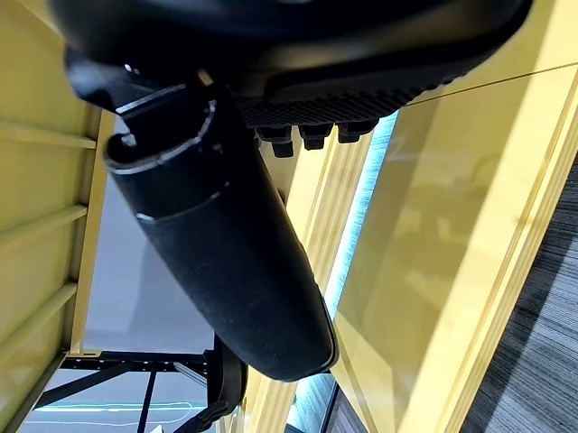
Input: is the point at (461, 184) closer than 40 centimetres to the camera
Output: No
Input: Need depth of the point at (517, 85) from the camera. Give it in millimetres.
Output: 503 millimetres
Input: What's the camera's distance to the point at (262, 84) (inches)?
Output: 2.1 inches
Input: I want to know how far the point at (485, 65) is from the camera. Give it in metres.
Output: 0.582 metres
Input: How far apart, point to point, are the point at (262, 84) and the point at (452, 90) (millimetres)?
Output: 772 millimetres
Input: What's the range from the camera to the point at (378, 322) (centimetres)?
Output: 70.5 centimetres
